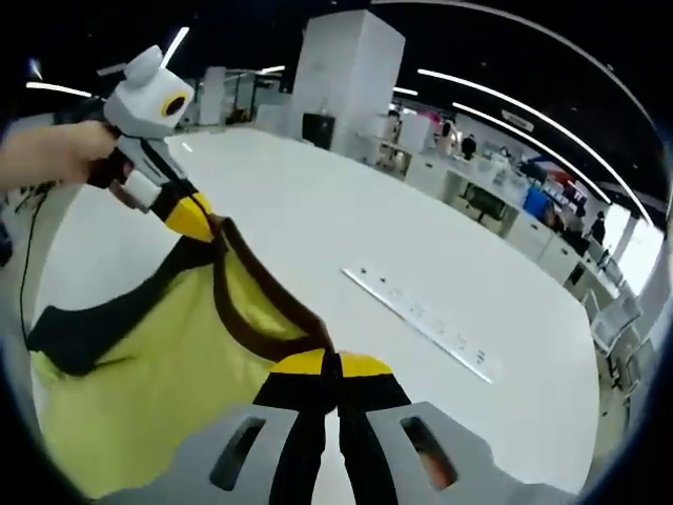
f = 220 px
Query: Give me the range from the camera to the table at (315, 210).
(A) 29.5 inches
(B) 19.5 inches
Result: (B)
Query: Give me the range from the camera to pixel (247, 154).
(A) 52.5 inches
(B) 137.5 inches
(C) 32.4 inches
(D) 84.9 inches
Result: (C)
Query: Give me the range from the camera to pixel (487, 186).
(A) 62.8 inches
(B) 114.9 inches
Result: (A)
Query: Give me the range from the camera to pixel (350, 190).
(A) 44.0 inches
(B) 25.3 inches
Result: (B)
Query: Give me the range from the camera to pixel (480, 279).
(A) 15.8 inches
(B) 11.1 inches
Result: (A)
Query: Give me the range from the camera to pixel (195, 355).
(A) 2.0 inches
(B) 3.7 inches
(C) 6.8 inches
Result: (C)
